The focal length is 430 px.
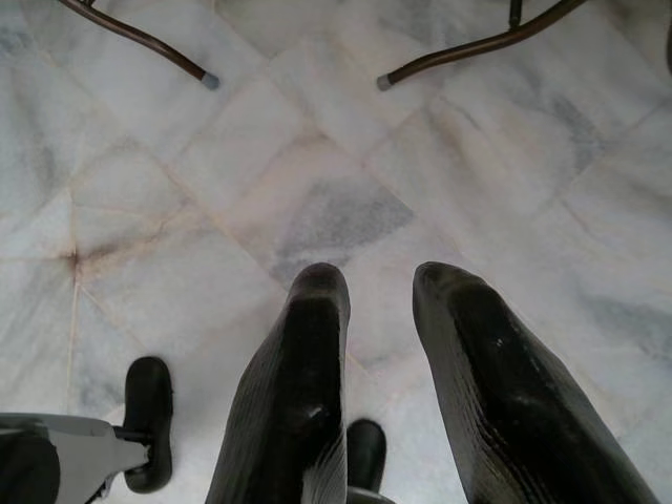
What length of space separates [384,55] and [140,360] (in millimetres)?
720

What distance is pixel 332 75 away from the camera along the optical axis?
0.828m

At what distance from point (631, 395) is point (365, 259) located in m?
0.473

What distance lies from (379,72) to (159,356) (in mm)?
658

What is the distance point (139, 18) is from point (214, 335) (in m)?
0.691

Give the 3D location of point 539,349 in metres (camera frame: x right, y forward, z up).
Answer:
(0.032, 0.065, -0.016)

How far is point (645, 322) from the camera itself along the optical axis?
2.256 feet

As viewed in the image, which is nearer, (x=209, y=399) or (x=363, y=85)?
(x=209, y=399)

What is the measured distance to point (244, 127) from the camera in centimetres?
80.4

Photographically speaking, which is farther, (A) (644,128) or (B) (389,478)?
(A) (644,128)

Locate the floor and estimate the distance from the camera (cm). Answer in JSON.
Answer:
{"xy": [315, 169], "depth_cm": 77.3}

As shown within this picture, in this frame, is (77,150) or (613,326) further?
(77,150)

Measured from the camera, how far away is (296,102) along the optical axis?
81.4 centimetres

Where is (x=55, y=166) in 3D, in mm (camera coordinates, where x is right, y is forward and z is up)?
(-536, 811, 157)

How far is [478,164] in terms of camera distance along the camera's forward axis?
76.3 centimetres

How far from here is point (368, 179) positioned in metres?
0.763

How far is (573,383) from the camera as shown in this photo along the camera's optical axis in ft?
0.208

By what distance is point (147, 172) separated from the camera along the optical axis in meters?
0.792
